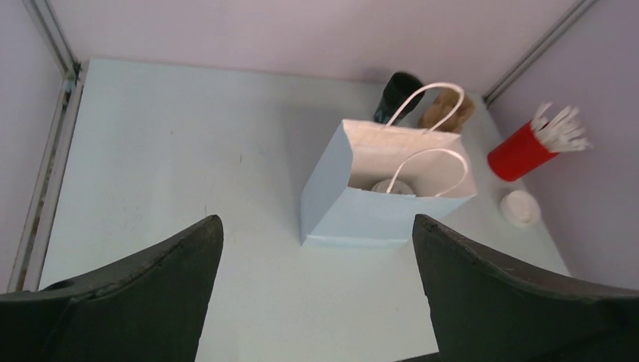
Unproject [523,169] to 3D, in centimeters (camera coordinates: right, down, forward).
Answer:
(53.9, -3.0, 85.0)

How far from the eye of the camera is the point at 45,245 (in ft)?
1.744

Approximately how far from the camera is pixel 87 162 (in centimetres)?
61.1

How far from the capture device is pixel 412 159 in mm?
593

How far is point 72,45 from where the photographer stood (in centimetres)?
69.9

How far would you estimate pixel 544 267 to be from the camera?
79.1 centimetres

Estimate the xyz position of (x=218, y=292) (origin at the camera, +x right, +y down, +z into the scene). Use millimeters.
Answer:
(-177, 194, 565)

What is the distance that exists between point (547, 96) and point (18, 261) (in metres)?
1.270

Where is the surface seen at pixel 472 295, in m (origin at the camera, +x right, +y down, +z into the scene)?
(0.043, 0.032, 0.091)

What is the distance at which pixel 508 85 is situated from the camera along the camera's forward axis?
1.033 m

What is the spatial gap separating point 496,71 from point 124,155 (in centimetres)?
104.5

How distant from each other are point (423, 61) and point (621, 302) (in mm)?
968

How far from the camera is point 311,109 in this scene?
0.835 meters

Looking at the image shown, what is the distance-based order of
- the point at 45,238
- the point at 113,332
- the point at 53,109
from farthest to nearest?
the point at 53,109 > the point at 45,238 > the point at 113,332

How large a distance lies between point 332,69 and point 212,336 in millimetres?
695

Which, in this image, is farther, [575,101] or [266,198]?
[575,101]

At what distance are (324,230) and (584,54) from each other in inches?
32.53

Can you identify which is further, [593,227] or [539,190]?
[539,190]

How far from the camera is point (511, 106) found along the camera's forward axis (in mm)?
1031

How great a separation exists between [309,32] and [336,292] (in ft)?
1.929

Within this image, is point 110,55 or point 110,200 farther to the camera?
point 110,55

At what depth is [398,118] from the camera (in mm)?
810

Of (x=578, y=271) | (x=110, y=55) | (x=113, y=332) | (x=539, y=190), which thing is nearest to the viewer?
(x=113, y=332)
